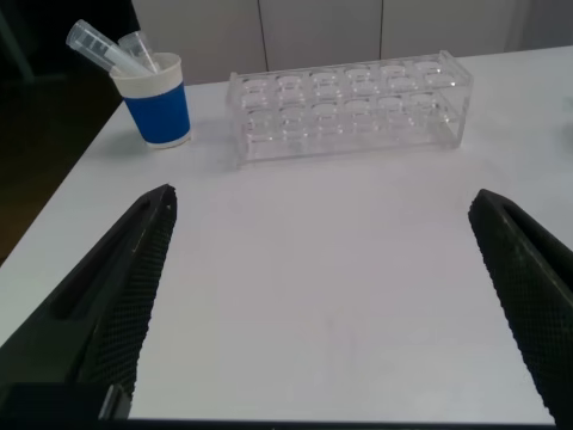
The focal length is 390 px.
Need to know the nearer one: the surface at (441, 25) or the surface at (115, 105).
Between the surface at (441, 25) and the surface at (115, 105), the one that comes first in depth is the surface at (441, 25).
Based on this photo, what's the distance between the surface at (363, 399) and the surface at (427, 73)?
A string stretched from the surface at (363, 399) to the surface at (427, 73) would measure 31.7 cm.
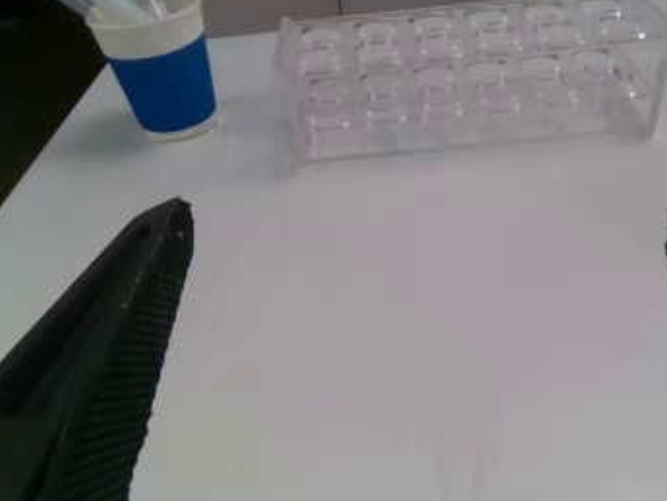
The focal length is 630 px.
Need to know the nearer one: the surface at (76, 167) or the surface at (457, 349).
Between the surface at (76, 167) and the surface at (457, 349), the one that comes first in depth is the surface at (457, 349).
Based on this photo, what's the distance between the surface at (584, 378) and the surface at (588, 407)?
A string stretched from the surface at (584, 378) to the surface at (588, 407) would measure 1.4 cm.
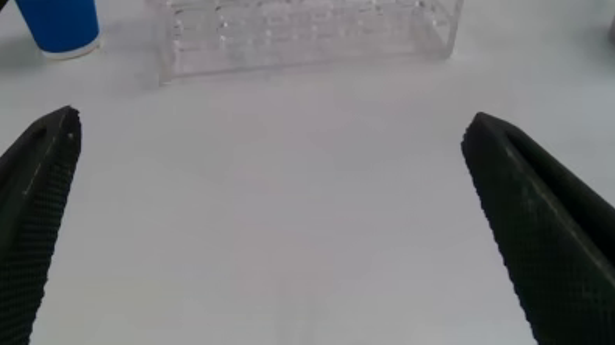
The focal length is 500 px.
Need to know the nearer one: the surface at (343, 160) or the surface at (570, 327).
Between the surface at (343, 160) and the surface at (570, 327), the one that comes first in depth is the surface at (570, 327).
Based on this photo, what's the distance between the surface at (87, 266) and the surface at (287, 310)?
A string stretched from the surface at (87, 266) to the surface at (287, 310) would measure 11.4 cm.
